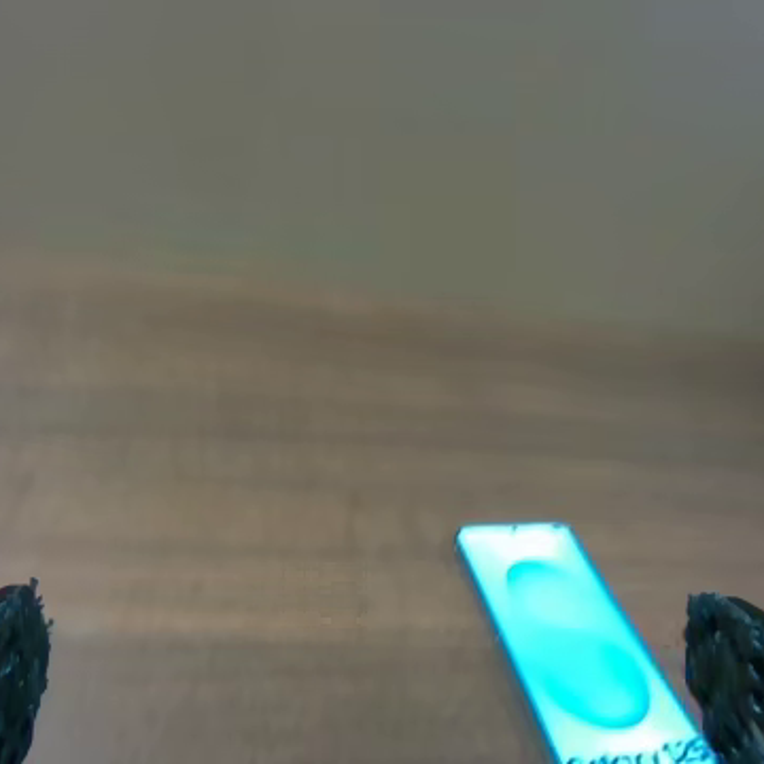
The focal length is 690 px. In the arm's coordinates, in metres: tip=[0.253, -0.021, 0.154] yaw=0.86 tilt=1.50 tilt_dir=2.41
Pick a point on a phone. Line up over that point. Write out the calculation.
Phone: pixel (614, 718)
Going straight down, the gripper lands: below the image
Gap right in the image ≈ 0.132 m
Gap up in the image ≈ 0.109 m
Image right, in the arm's axes = (cos(yaw), sin(yaw)) = (cos(0.86), sin(0.86)) = (0.652, 0.758)
Image up, in the arm's axes = (-sin(yaw), cos(yaw)) = (-0.758, 0.652)
Move = gap right × image right + gap up × image up = 0.132 × (0.652, 0.758) + 0.109 × (-0.758, 0.652) = (0.003, 0.171) m
Goal = tip + move = (0.253, -0.021) + (0.003, 0.171) = (0.256, 0.150) m
Length of the move = √(0.003² + 0.171²) = 0.171 m
Lined up before moving (within 0.02 m)? 0.171 ≥ 0.02, so no
